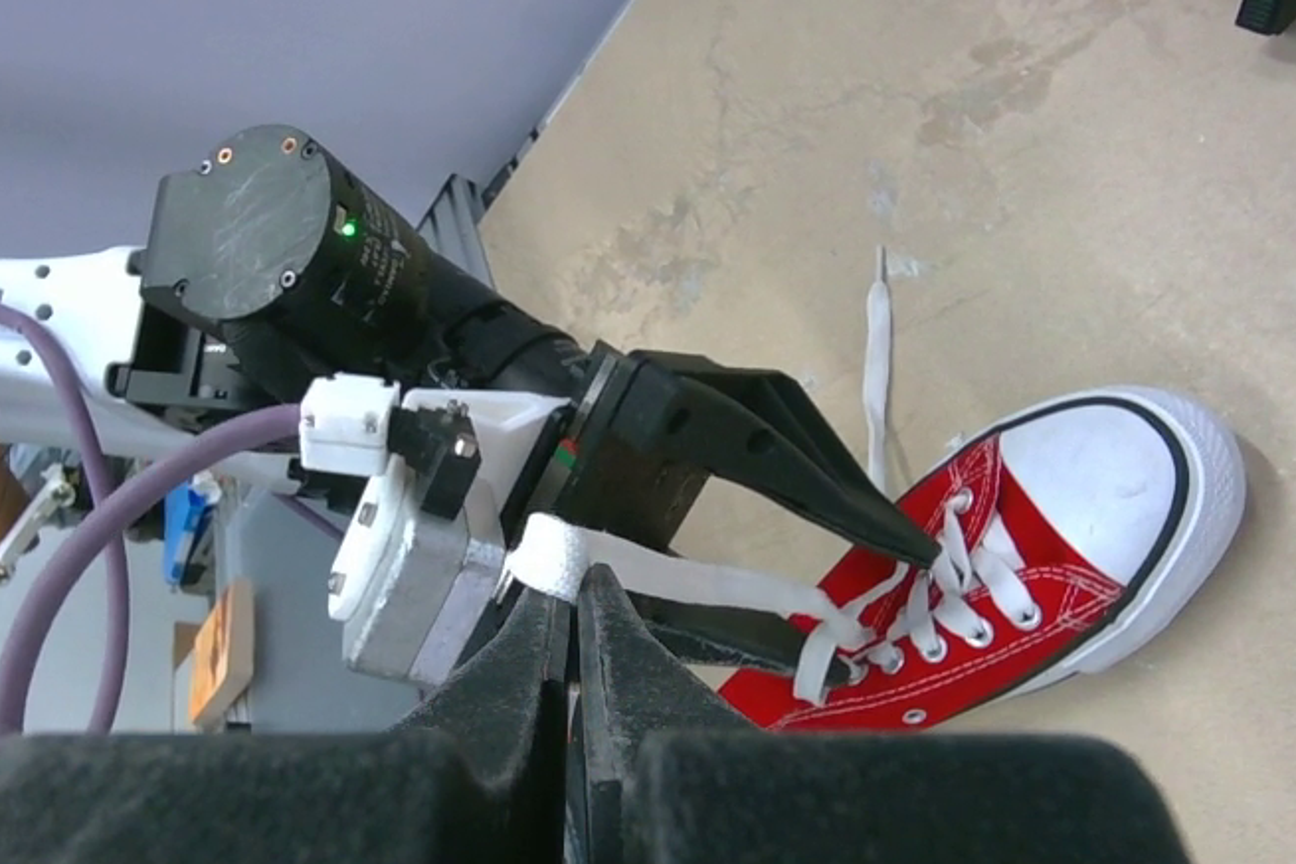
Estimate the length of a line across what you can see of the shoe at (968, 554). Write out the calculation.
True size ~ 8.4 cm
Endpoints: (914, 487), (1067, 676)
Size in the image = sqrt((1067 - 914)**2 + (676 - 487)**2) = 243 px
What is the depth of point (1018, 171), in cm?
34.9
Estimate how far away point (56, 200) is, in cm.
66.1
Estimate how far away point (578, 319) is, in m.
0.569
